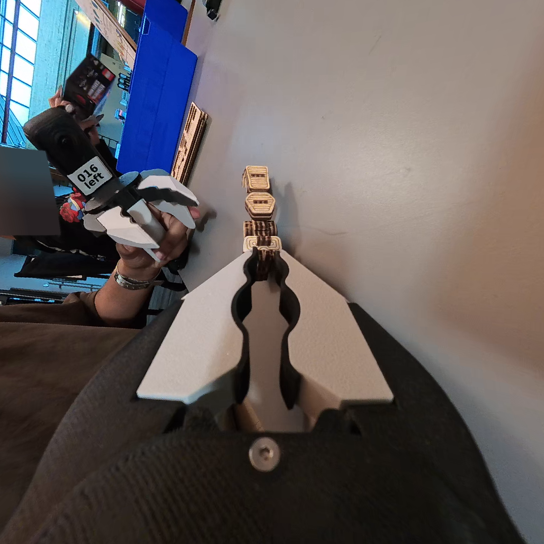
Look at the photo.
- less depth (the point at (70, 222) vs the point at (42, 32)): the point at (70, 222)
- lens-to-point at (289, 173) distance: 18.3 cm
- the point at (138, 24) ↔ the point at (42, 32) distance: 171.8 cm
- distance the point at (289, 173) to the point at (542, 216): 13.7 cm
- z offset the point at (426, 119) from the point at (542, 216): 3.2 cm
- camera-nearest of the point at (134, 77) and the point at (138, 24): the point at (134, 77)
